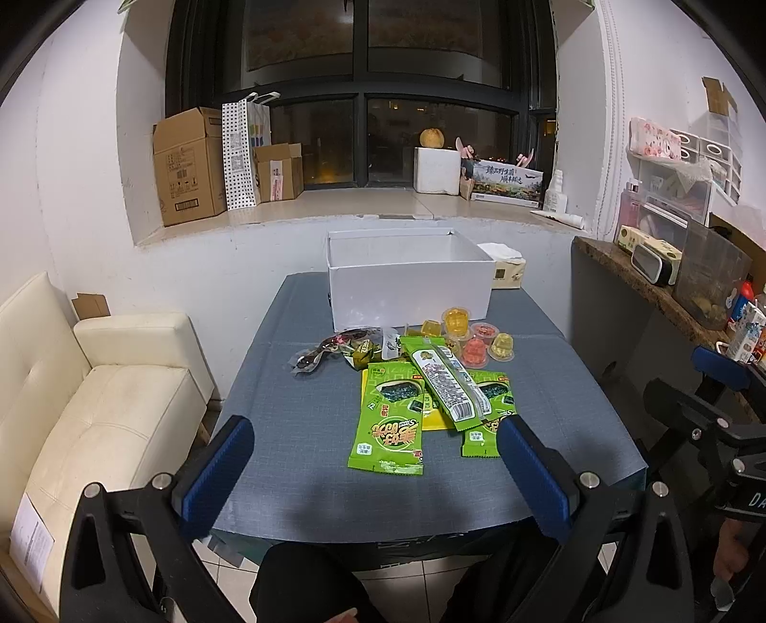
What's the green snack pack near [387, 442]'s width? My estimate is 6.9 centimetres.
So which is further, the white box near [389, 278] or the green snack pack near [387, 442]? The white box is more distant.
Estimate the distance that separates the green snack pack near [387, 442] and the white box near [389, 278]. The distance is about 25.5 centimetres.
